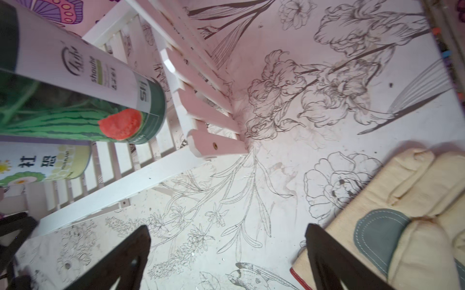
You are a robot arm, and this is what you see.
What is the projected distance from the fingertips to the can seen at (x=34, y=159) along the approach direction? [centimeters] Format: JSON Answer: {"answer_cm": 8.4}
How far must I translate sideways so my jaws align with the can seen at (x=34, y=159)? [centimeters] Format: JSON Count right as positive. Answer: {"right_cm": -20.9}
